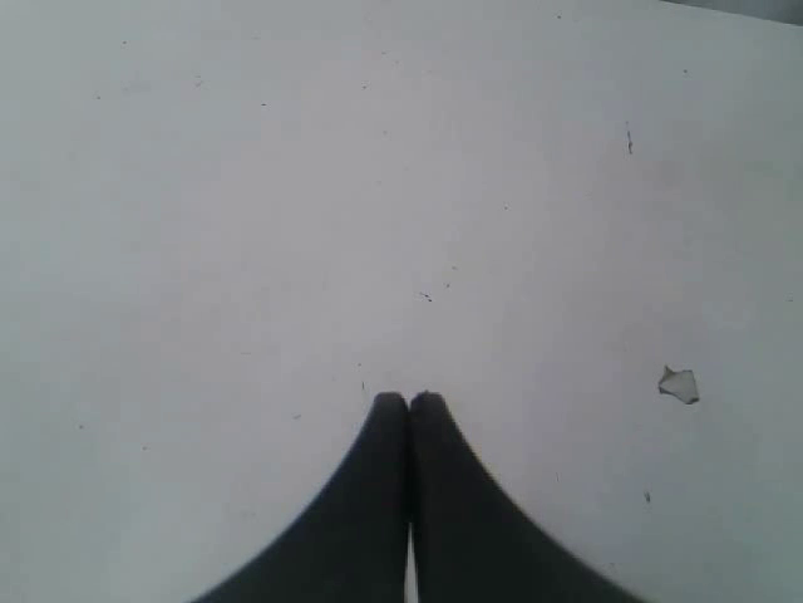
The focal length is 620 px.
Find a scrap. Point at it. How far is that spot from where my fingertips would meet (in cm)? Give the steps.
Where the fingertips would meet: pixel (408, 438), depth ≈ 12.0 cm
Scrap: pixel (678, 386), depth ≈ 32.4 cm
Forward = object depth − fingertip depth = 32.4 − 12.0 = 20.4 cm
Right of the fingertips ≈ 14.3 cm
Down from the fingertips ≈ 2.7 cm
Straight-line distance = √(forward² + right² + down²) = √(20.4² + 14.3² + 2.7²) = 25.1 cm
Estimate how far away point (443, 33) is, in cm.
54.7
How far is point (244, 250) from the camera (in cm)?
35.6
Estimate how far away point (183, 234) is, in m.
0.359
